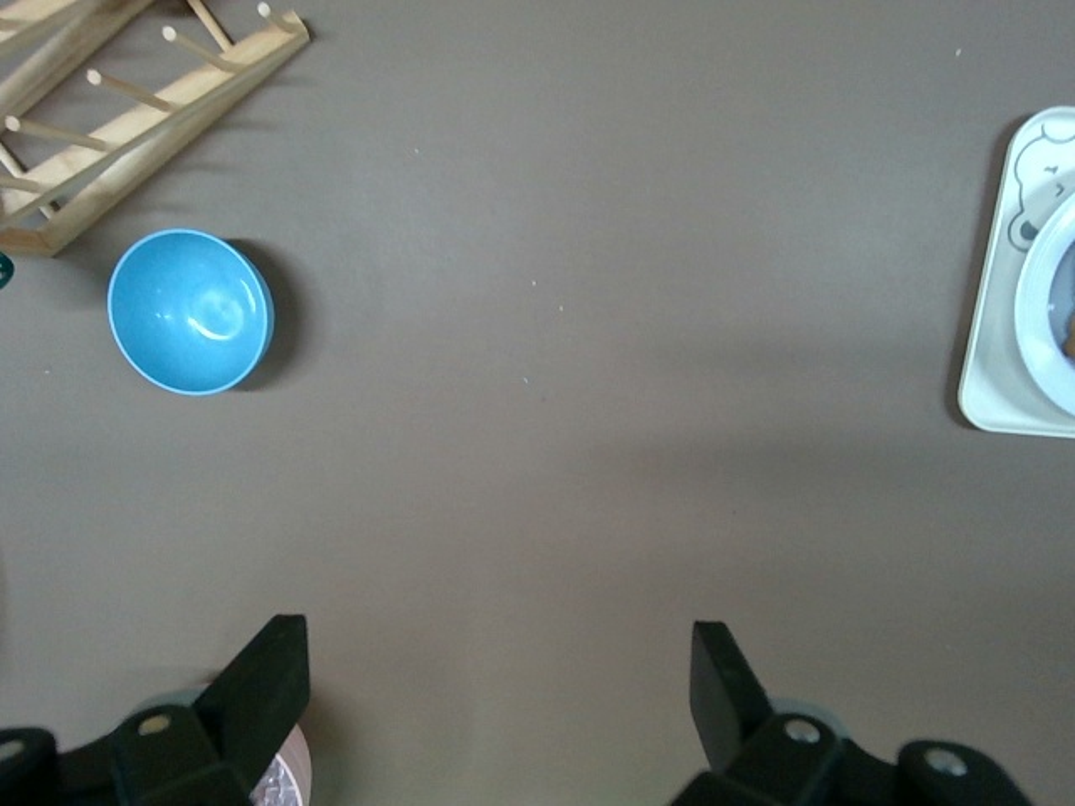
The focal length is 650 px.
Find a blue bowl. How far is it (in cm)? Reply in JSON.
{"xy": [188, 301], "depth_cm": 56.0}
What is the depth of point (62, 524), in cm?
62.2
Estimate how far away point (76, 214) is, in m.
0.545
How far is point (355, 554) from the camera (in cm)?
61.7
